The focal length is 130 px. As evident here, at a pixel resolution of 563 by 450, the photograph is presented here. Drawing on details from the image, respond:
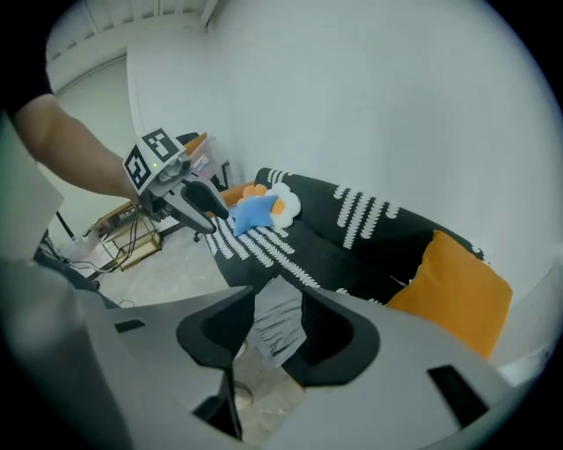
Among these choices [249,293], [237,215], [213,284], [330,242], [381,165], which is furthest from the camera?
[213,284]

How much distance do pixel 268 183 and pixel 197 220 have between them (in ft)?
3.051

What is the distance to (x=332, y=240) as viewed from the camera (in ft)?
2.342

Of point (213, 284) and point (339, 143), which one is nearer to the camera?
point (339, 143)

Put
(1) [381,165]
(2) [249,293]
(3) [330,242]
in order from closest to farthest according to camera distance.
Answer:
(2) [249,293] < (1) [381,165] < (3) [330,242]

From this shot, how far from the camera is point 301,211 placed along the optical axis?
2.767ft

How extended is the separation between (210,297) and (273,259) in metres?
0.592

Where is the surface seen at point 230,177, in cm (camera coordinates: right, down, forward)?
(-72.4, -62.7, 172.0)

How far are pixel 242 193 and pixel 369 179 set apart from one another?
0.983m

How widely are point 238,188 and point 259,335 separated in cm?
109.0

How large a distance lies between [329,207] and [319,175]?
0.216 meters

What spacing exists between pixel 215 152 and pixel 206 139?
16.6 cm

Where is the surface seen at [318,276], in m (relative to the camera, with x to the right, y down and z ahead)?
(0.158, 0.236, 0.549)

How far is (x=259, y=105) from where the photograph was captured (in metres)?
0.849

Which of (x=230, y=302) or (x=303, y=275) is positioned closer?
(x=230, y=302)

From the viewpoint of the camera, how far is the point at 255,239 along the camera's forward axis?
77.0 cm

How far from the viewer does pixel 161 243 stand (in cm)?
140.4

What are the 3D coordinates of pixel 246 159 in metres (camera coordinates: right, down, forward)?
(-0.402, -0.725, 1.398)

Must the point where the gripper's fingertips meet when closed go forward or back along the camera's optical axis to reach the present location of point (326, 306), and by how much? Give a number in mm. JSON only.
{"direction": "back", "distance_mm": 34}

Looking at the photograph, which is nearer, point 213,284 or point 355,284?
point 355,284

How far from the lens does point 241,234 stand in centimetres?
82.2

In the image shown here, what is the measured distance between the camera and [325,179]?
0.732 metres

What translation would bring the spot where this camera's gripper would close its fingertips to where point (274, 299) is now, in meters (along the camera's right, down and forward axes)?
(-0.025, 0.246, 0.369)

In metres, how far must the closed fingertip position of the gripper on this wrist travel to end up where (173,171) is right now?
0.228

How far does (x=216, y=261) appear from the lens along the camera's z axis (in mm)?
695

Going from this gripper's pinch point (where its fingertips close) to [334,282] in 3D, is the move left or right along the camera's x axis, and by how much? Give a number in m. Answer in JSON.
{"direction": "right", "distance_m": 0.229}

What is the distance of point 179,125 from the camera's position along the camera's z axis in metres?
1.107
